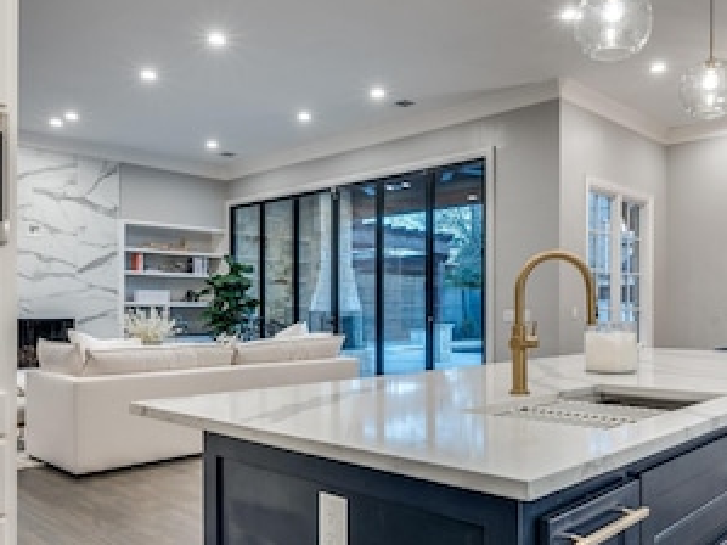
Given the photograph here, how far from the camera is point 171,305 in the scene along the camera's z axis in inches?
382

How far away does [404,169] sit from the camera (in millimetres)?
7704

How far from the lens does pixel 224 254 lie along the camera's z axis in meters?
10.2

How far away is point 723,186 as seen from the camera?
750 centimetres

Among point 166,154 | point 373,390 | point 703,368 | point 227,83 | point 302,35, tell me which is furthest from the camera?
point 166,154

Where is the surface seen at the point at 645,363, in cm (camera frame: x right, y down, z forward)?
(117, 38, 281)

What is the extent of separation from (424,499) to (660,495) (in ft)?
1.72

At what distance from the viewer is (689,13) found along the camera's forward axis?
482 centimetres

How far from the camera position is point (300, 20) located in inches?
203

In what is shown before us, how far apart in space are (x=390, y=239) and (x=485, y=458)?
691cm

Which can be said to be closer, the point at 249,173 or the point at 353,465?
the point at 353,465

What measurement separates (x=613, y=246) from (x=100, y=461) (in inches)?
201

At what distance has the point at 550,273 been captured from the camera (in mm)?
6232

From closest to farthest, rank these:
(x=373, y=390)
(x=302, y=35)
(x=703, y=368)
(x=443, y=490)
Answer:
(x=443, y=490), (x=373, y=390), (x=703, y=368), (x=302, y=35)

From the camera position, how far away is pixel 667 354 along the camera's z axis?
10.7 ft

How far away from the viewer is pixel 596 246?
6815 millimetres

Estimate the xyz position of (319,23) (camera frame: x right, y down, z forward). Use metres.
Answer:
(-0.29, -1.77, 5.18)

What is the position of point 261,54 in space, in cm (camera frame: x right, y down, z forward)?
(-81, -174, 586)

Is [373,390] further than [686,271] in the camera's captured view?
No

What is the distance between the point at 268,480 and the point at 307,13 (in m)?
4.21

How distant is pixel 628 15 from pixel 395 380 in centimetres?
175

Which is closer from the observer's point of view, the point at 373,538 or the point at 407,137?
the point at 373,538

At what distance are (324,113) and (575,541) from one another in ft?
22.4
